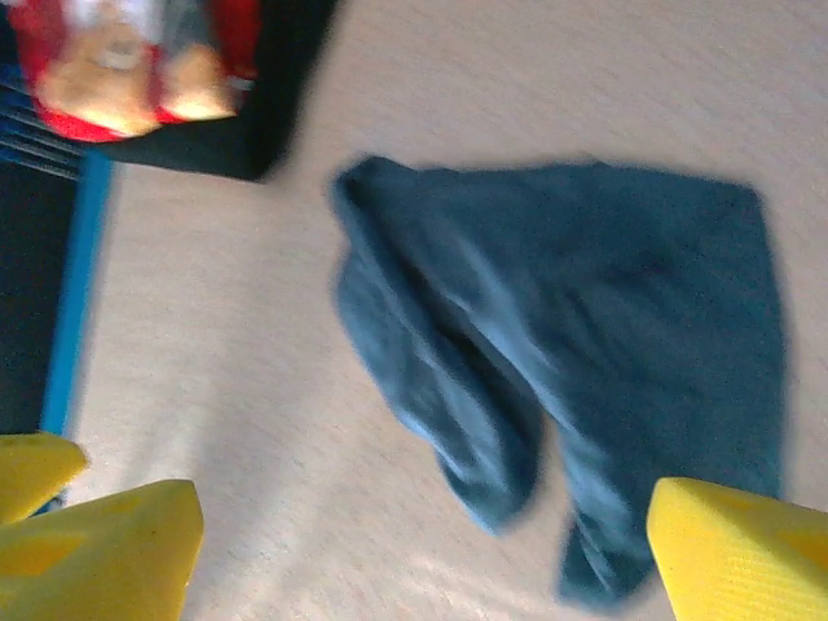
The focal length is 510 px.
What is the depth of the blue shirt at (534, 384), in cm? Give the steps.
Physical span ≈ 24.4 cm
Opposite edges: (375, 381), (785, 391)
Apparent span = √((785 − 375)² + (391 − 381)²) = 410 px
Distance from the camera = focal length × physical span / apparent span = 510 × 24.4 / 410 = 30.4 cm
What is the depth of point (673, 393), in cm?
29.4
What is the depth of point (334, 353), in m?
0.44
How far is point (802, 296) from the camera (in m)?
0.28
